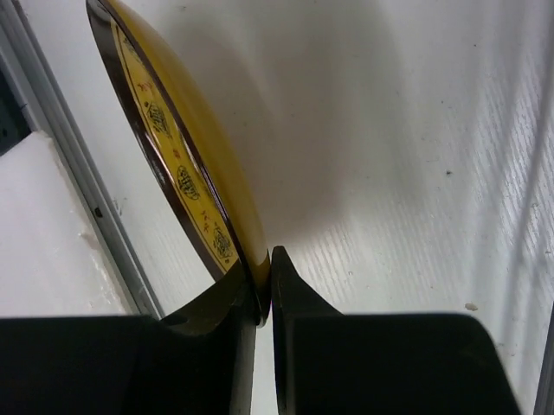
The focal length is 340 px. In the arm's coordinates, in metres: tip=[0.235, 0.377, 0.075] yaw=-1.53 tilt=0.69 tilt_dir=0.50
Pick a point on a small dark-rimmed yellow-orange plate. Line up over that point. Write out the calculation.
Small dark-rimmed yellow-orange plate: at (212, 226)
Where the gripper would land: (301, 221)
Gap right in the image: about -0.025 m
Gap up in the image: about 0.012 m
Image right, in the arm's axes = (cos(yaw), sin(yaw)) = (cos(-1.53), sin(-1.53)) = (0.041, -0.999)
Image up, in the arm's axes = (-sin(yaw), cos(yaw)) = (0.999, 0.041)
Move = gap right * image right + gap up * image up = -0.025 * (0.041, -0.999) + 0.012 * (0.999, 0.041) = (0.011, 0.025) m
New position = tip + move = (0.235, 0.377) + (0.011, 0.025) = (0.246, 0.402) m
Distance to move = sqrt(0.011^2 + 0.025^2) = 0.027 m
Lined up to begin with (within 0.02 m)? 0.027 >= 0.02, so no
